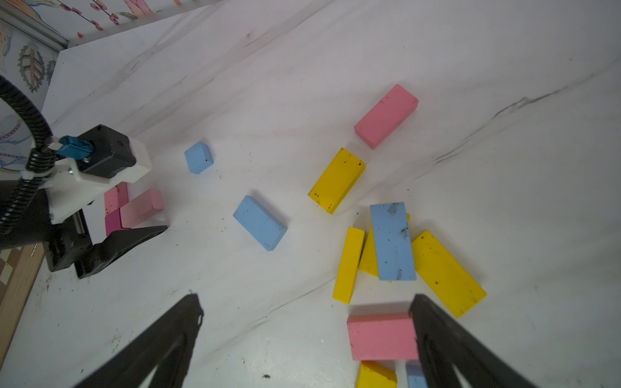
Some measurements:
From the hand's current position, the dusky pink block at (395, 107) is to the right.
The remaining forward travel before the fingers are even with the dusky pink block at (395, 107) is 6.7 in.
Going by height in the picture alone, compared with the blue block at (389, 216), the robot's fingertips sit lower.
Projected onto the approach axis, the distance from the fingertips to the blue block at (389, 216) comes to 3.8 in.
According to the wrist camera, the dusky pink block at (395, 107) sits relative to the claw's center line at 2.2 in up.
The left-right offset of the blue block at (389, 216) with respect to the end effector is 2.9 in right.
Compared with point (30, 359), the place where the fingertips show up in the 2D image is higher.
